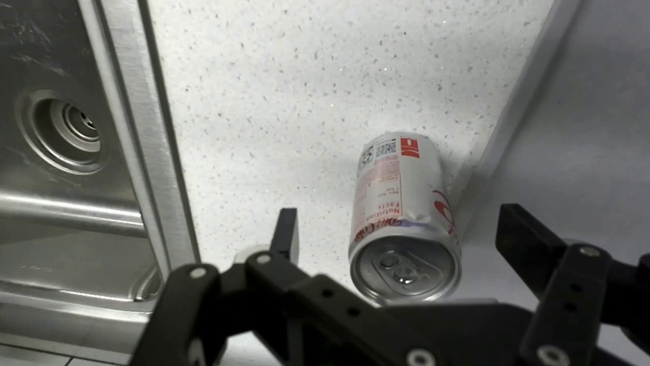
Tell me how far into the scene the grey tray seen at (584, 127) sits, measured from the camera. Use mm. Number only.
233
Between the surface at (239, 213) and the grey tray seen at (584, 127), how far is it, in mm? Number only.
257
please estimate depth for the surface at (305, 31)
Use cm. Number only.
22.6
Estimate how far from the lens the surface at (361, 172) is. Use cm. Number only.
23.3
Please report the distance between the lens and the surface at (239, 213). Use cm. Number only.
31.5
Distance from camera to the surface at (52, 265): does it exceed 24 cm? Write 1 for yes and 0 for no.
1
